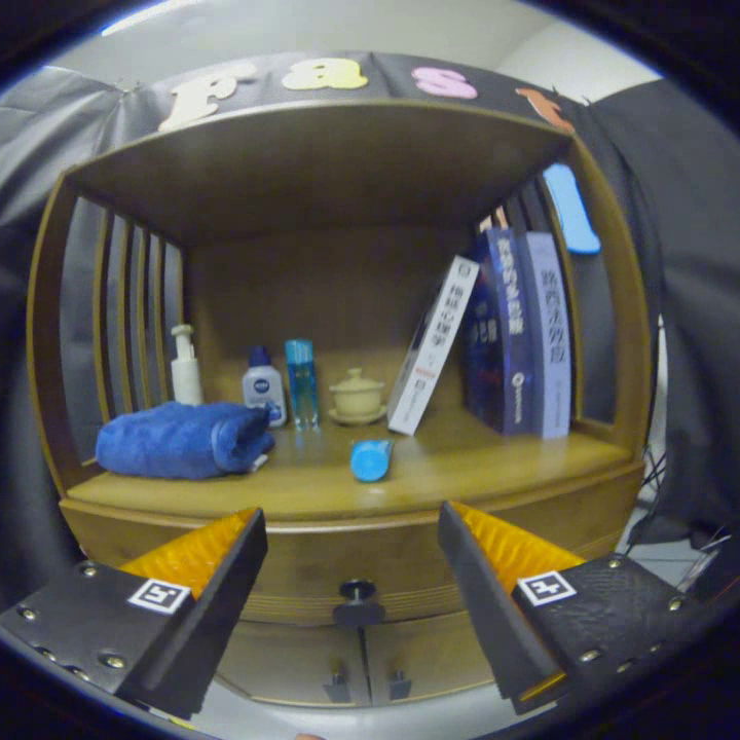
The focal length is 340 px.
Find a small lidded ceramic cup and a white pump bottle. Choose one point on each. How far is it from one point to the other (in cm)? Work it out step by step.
Small lidded ceramic cup: at (357, 397), depth ~ 46.6 cm
White pump bottle: at (187, 367), depth ~ 45.6 cm
Gap across the image ~ 25.5 cm
Depth gap = 46.6 - 45.6 = 1.0 cm
Distance = sqrt(gap across the image**2 + depth gap**2) = sqrt(25.5**2 + 1.0**2) = 25.5 cm
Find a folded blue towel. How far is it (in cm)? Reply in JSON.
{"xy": [184, 439], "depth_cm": 27.1}
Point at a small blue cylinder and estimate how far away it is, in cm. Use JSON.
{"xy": [369, 457], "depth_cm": 26.7}
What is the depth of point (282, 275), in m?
0.544
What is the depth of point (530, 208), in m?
0.348
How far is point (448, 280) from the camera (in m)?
0.388
